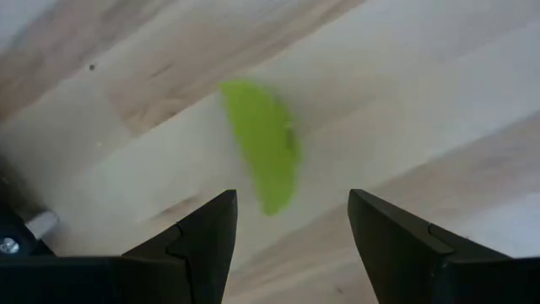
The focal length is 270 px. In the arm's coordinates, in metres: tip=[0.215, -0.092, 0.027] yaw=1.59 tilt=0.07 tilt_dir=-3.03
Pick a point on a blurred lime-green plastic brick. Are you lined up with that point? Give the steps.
Blurred lime-green plastic brick: at (263, 144)
Going straight down, the gripper lands at: (290, 166)
Offset right in the image ≈ -0.015 m
Offset up in the image ≈ 0.013 m
Image right, in the arm's axes = (cos(yaw), sin(yaw)) = (cos(1.59), sin(1.59)) = (-0.019, 1.000)
Image up, in the arm's axes = (-sin(yaw), cos(yaw)) = (-1.000, -0.019)
Move = offset right × image right + offset up × image up = -0.015 × (-0.019, 1.000) + 0.013 × (-1.000, -0.019) = (-0.013, -0.015) m
Target = tip + move = (0.215, -0.092) + (-0.013, -0.015) = (0.202, -0.107) m
Distance to move = √((-0.013)² + (-0.015)²) = 0.01985 m
Lined up (within 0.02 m)? 0.01985 < 0.02, so yes
